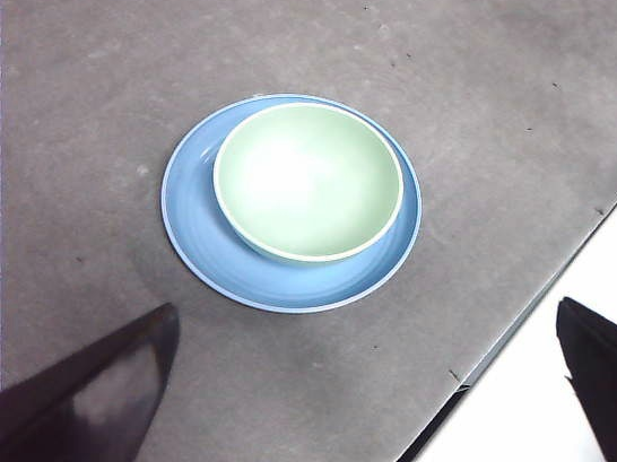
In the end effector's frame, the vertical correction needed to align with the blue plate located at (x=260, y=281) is 125 millimeters down.
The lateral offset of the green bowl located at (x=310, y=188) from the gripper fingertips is 52 millimeters left.
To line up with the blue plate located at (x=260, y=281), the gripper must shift left.
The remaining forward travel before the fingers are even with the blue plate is 227 millimeters.
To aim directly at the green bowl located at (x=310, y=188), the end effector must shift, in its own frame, down.
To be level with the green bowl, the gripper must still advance 302 millimeters.
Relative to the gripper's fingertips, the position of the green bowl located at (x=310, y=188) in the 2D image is higher.
